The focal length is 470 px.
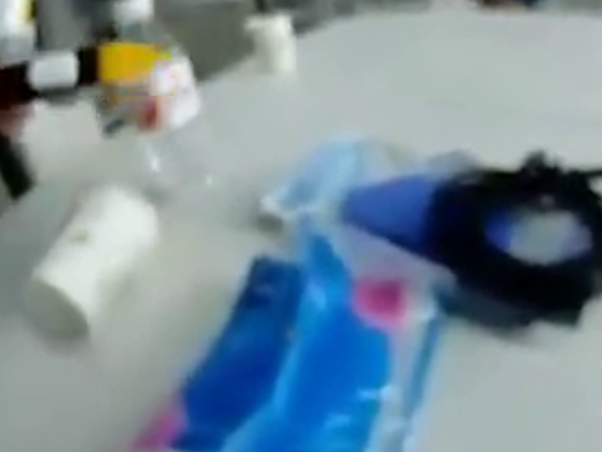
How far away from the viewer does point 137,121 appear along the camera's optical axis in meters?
0.373

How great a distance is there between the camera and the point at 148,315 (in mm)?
275

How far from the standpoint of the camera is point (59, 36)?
4318mm

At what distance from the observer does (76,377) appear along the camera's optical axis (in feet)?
0.795

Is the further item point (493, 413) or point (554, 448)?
point (493, 413)

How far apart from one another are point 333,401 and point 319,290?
0.049 metres

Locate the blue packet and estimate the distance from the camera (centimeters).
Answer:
(297,386), 17.0 centimeters

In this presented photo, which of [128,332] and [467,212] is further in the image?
[128,332]

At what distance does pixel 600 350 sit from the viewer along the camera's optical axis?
0.174 m

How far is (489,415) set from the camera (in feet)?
0.545

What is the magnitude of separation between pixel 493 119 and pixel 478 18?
0.530m

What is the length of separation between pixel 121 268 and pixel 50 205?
28.5 cm

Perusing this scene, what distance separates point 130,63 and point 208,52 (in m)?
3.905

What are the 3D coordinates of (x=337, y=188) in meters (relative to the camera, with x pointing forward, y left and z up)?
(0.324, -0.025, 0.026)

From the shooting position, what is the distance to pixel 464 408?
0.172 metres

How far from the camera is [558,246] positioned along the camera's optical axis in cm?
22.1

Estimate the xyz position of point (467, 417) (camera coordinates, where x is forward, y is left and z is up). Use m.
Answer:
(0.169, -0.066, -0.075)
